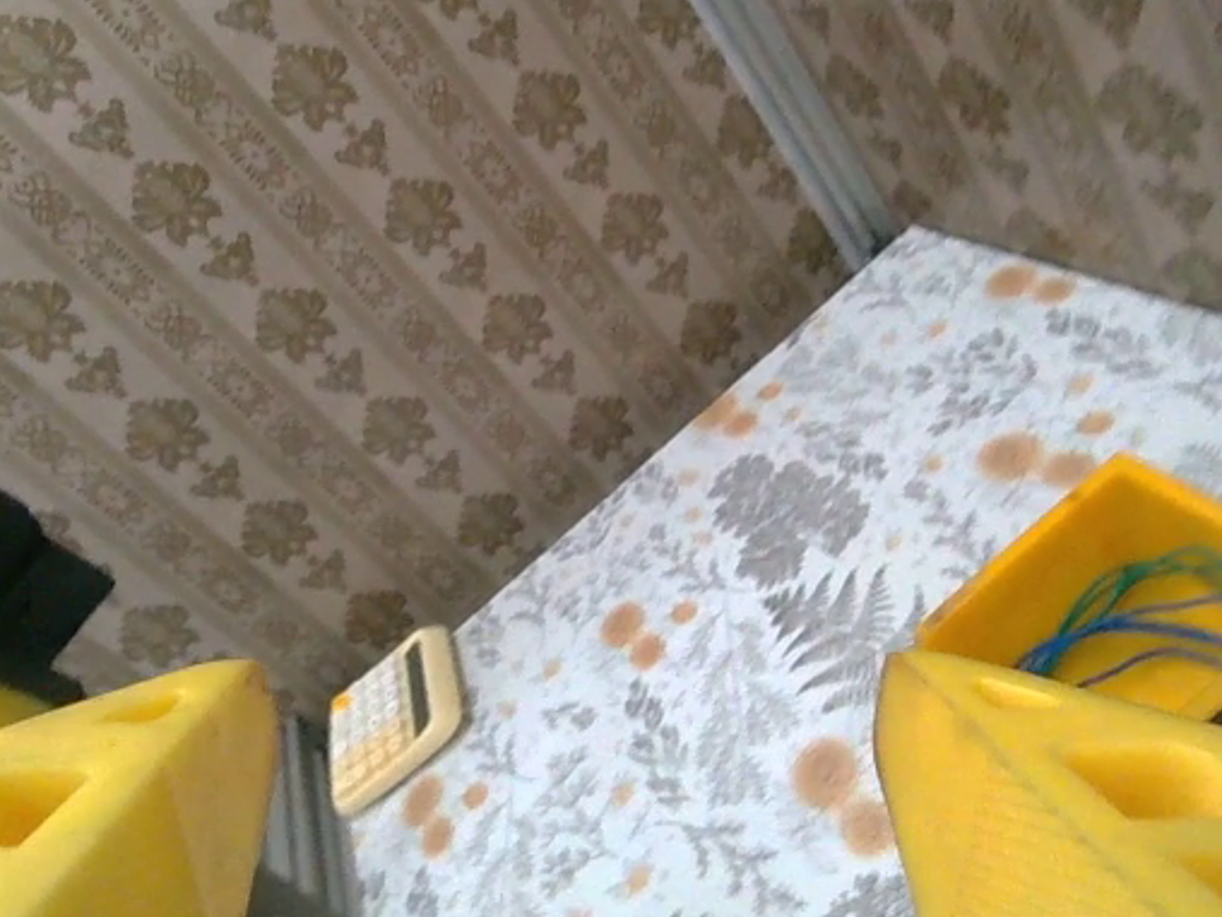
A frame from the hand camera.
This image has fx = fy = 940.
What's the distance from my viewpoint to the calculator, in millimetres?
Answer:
770
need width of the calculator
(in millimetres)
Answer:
135
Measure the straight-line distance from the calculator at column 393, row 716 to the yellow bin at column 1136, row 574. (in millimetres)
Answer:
556
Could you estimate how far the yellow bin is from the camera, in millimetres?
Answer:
485
